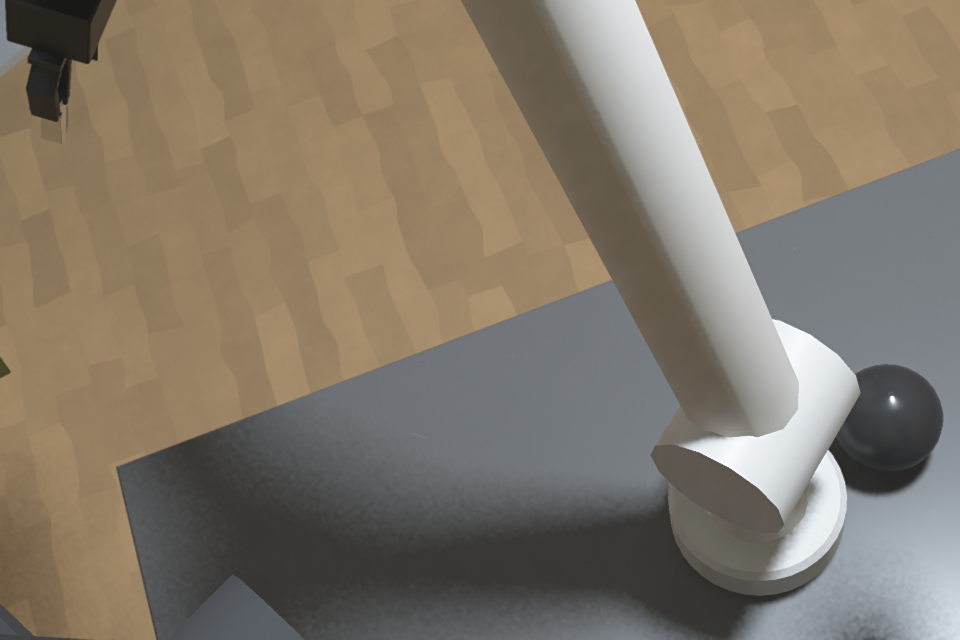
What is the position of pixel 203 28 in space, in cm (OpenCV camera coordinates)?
(-43.2, -45.6, 245.2)

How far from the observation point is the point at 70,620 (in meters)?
2.005

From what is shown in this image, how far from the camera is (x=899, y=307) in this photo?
104.6 centimetres

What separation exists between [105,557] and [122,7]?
93.3 cm

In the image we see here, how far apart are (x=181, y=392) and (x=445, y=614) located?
1.214 meters

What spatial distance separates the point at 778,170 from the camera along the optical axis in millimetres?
2160

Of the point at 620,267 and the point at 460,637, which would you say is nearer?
the point at 620,267

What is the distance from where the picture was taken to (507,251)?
7.108ft

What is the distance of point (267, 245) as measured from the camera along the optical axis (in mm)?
2235

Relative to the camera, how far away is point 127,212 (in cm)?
230.3

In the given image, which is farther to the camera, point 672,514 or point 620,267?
point 672,514

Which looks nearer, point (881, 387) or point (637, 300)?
point (637, 300)

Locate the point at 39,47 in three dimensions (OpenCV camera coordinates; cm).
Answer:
(-27.1, -16.7, 96.4)

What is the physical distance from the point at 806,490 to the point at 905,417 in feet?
0.259

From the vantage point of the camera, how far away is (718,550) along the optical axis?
948 mm

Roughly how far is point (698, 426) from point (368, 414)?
302 millimetres

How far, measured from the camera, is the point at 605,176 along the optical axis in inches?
26.45

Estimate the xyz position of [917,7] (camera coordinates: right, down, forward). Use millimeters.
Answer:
(629, -449, 2254)

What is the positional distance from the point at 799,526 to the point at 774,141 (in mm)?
1309

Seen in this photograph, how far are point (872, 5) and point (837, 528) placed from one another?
58.54 inches

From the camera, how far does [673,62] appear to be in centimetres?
227.6
